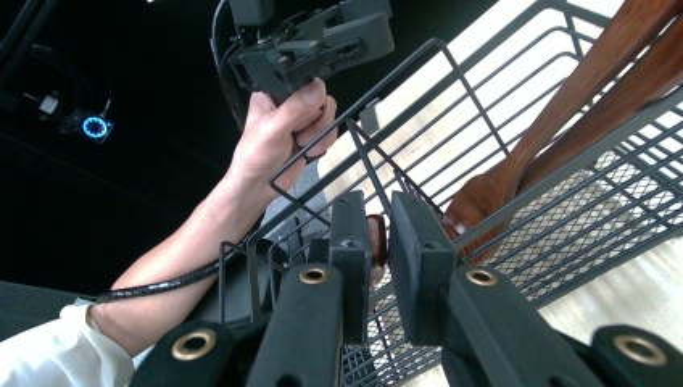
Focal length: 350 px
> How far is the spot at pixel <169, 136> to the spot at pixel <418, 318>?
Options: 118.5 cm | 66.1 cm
118.5 cm
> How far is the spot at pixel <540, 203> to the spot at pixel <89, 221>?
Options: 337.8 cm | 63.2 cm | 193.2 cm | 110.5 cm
110.5 cm
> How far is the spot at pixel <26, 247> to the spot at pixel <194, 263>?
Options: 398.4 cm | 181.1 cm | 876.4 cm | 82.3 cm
82.3 cm
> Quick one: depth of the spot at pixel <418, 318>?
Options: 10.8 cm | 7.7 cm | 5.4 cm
7.7 cm
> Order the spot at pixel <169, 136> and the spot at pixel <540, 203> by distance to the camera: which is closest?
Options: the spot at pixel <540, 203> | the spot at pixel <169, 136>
the spot at pixel <540, 203>
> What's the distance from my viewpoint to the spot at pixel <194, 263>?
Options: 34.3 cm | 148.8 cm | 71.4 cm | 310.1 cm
34.3 cm
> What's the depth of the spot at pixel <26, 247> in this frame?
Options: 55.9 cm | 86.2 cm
86.2 cm
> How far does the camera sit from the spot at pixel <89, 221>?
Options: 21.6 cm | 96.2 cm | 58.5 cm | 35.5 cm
96.2 cm
